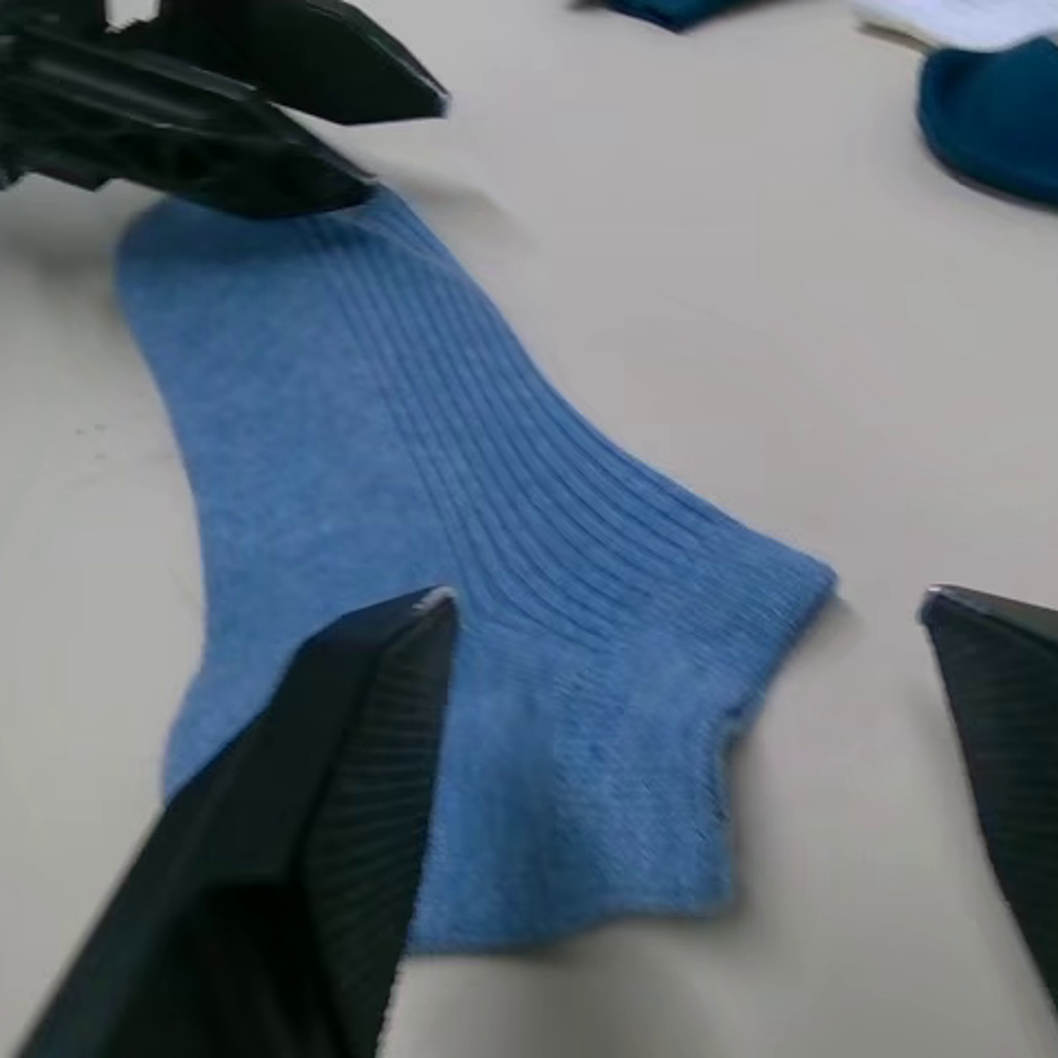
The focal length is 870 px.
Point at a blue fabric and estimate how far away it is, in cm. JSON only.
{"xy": [382, 450], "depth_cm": 17.2}
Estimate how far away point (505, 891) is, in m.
0.109
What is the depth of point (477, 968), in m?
0.105
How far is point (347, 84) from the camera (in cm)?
21.3
